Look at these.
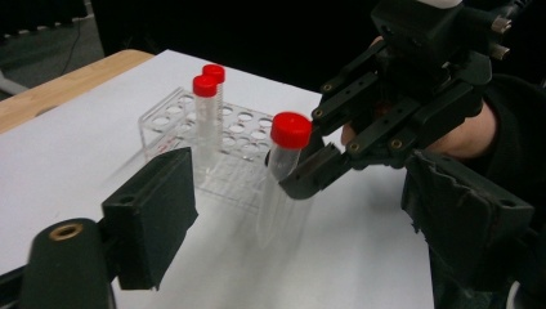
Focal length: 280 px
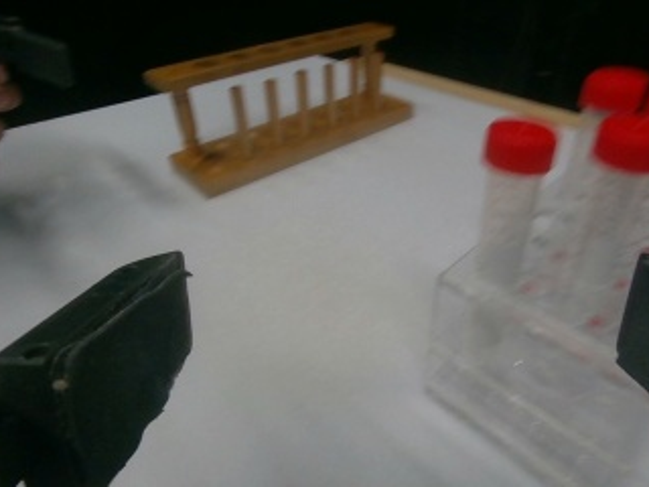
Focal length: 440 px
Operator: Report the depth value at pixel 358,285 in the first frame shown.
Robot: It's 252 mm away.
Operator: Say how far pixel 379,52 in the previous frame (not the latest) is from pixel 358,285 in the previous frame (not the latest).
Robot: Roughly 198 mm in a straight line.
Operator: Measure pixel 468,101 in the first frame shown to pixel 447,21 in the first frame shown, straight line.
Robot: My estimate is 46 mm.
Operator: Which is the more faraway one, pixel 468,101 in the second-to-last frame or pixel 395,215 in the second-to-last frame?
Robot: Pixel 395,215 in the second-to-last frame is the more distant one.
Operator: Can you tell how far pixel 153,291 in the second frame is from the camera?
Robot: Its depth is about 73 mm.
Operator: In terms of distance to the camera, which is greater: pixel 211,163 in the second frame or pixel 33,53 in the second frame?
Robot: Pixel 211,163 in the second frame is farther.
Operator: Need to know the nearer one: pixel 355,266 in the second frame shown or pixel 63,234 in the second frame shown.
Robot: Going with pixel 355,266 in the second frame shown.
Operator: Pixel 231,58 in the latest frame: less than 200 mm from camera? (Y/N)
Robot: N.
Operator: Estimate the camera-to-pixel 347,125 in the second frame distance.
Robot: Roughly 417 mm.
